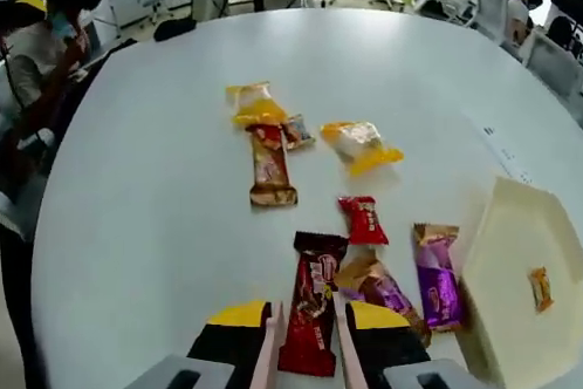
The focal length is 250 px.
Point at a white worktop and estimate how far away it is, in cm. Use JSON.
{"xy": [142, 203], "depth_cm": 18.2}
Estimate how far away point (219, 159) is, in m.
0.212
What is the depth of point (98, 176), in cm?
19.3
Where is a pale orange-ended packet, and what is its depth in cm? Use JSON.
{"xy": [359, 144], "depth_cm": 20.0}
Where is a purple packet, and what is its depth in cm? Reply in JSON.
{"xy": [439, 291], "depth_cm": 14.2}
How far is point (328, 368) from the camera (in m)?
0.120
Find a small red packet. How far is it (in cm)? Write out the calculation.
Position in the image: (365, 220)
Opposite edges: (347, 225), (377, 217)
Apparent size = √((377 − 347)² + (225 − 217)²) = 31 px
Actual size ≈ 2.2 cm
Depth = focal length × actual size / apparent size = 250 × 2.2 / 31 = 17.7 cm
